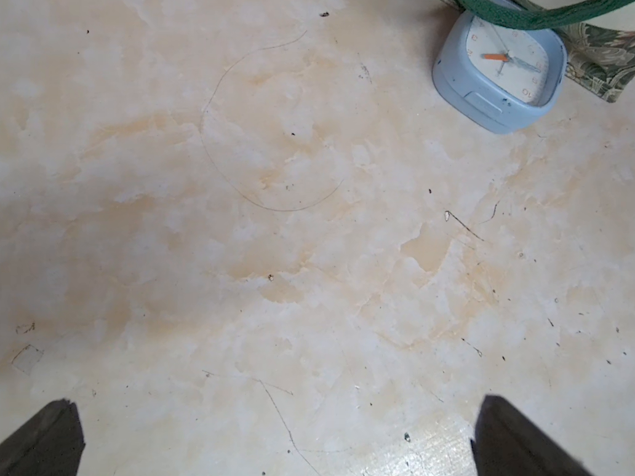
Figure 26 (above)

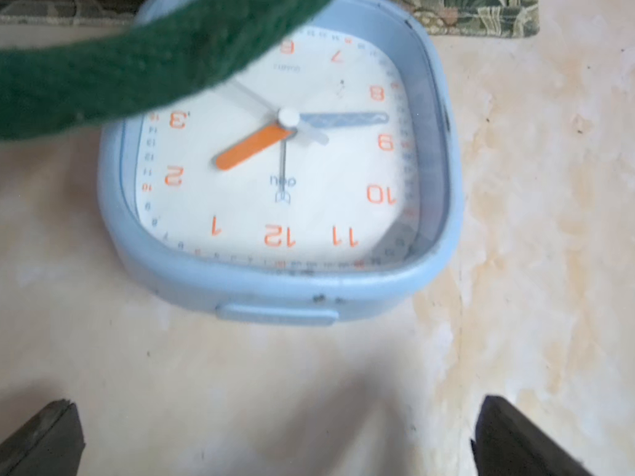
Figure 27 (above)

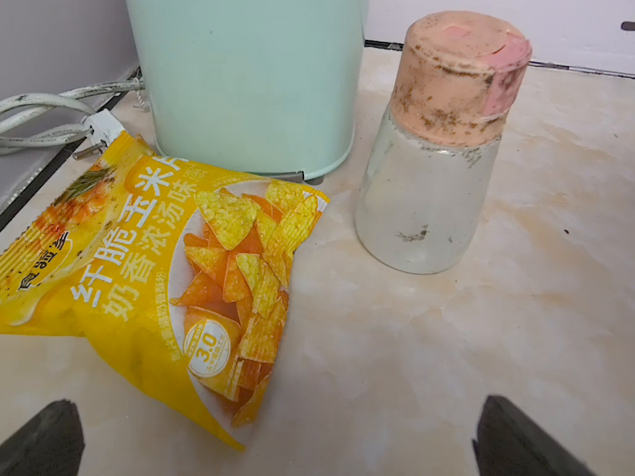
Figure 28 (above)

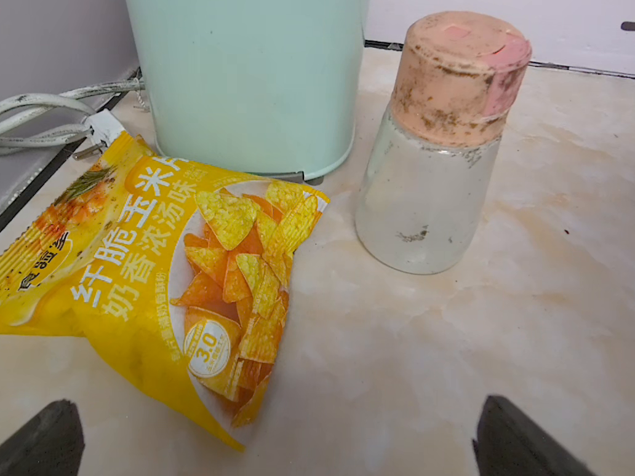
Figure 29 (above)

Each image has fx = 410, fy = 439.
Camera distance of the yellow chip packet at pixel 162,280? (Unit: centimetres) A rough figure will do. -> 17
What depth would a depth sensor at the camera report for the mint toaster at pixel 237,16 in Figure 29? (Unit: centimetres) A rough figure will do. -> 18
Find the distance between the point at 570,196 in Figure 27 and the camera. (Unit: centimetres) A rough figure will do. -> 17
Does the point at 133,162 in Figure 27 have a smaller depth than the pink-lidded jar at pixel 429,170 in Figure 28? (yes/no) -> yes
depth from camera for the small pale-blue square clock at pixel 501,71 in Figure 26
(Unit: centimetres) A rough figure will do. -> 33
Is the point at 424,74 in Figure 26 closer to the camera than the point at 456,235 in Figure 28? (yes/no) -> no
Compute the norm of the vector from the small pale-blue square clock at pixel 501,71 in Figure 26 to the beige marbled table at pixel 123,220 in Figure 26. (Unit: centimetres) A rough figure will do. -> 30
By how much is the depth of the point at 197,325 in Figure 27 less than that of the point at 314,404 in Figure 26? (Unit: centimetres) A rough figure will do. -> 15
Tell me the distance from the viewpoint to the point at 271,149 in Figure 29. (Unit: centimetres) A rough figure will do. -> 23
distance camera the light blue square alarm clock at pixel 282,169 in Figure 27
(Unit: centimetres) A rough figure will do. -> 11
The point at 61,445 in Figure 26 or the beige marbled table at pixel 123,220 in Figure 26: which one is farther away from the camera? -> beige marbled table at pixel 123,220 in Figure 26
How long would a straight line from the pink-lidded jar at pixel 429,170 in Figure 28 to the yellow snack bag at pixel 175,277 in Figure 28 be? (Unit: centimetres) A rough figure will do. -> 12
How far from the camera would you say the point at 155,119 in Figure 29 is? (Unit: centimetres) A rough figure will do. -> 23
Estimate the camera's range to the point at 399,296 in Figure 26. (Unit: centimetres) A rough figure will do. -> 30
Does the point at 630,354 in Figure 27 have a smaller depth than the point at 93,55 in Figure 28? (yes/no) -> yes
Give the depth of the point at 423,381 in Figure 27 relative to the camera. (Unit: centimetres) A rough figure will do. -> 13
